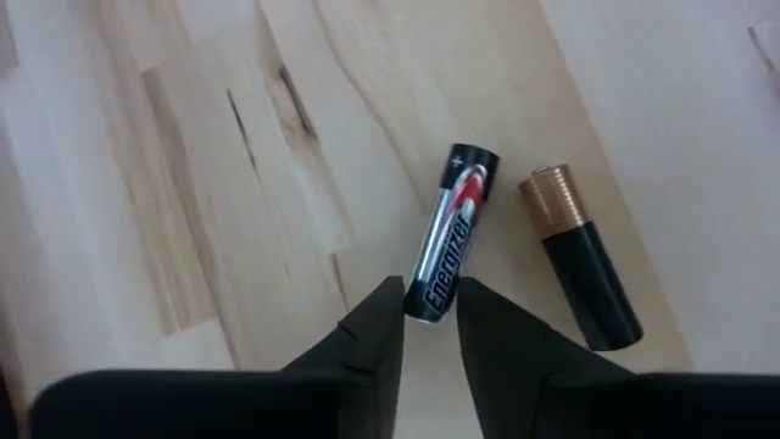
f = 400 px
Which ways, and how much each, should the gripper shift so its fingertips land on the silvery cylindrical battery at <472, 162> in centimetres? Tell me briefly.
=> About 1.1 cm to the right, 3.5 cm up and 0.8 cm forward.
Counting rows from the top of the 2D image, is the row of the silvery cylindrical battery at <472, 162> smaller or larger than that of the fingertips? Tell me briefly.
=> The row number is smaller for the silvery cylindrical battery at <472, 162>.
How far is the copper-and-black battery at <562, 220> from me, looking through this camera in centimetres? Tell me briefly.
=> Somewhere near 10.2 cm.
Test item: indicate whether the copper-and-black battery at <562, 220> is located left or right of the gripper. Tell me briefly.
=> Looks like right.
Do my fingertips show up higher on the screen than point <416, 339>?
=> Yes.
